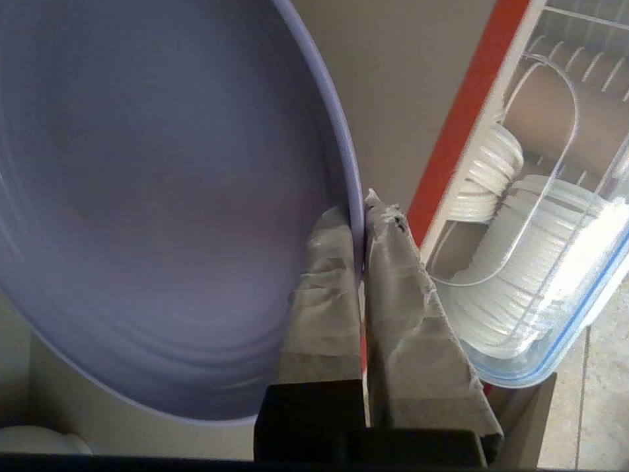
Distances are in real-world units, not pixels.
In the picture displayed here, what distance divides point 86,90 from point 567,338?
0.334 metres

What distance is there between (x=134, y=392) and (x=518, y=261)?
0.925ft

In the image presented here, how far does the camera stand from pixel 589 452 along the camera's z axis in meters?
0.585

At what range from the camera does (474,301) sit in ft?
1.137

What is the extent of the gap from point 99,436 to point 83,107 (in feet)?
0.884

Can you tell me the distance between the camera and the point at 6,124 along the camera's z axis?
162mm

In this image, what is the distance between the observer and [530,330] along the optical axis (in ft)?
1.052

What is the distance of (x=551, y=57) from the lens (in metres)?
0.318

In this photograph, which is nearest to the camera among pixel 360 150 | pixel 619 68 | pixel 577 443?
pixel 360 150

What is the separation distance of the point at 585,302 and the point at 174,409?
0.281 m

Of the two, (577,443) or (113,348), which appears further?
(577,443)

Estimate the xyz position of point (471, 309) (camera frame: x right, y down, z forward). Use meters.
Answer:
(0.131, 0.062, 0.350)

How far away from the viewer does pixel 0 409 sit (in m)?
0.350

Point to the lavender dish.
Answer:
(115,190)

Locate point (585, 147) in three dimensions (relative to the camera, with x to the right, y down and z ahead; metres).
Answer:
(0.189, -0.062, 0.289)

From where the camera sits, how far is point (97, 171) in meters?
0.168

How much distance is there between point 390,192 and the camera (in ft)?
0.495
